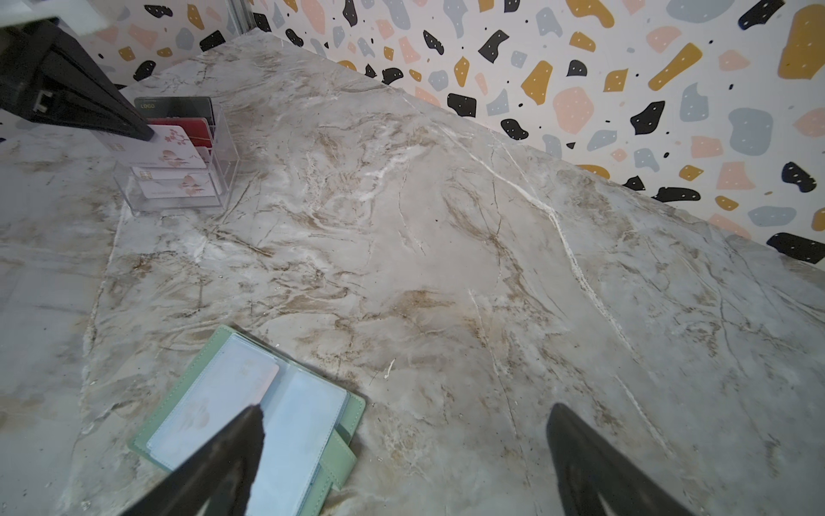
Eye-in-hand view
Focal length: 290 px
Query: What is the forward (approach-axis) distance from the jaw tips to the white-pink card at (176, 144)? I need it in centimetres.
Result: 28.7cm
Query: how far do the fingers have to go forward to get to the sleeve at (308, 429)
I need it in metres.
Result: 0.088m
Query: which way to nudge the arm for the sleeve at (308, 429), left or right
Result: Left
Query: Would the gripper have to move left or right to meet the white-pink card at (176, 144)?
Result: Left
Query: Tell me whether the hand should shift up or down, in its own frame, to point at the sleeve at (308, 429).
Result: Down
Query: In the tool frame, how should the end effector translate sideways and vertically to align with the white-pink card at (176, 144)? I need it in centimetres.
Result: Left 25.7cm, up 4.4cm
